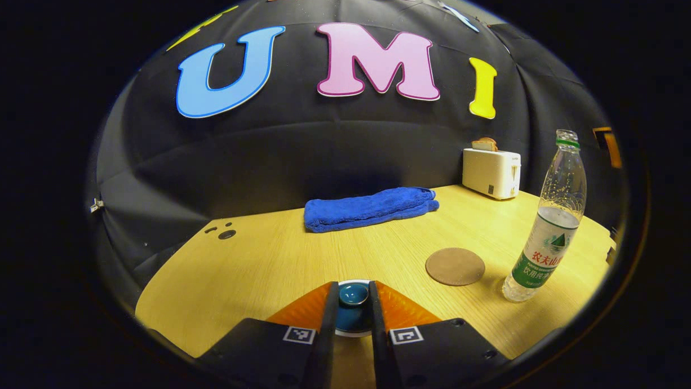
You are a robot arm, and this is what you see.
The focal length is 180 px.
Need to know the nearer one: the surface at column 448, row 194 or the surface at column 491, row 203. The surface at column 491, row 203.
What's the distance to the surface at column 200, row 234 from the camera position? 40 centimetres.
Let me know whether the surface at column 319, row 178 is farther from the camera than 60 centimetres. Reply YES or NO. NO.
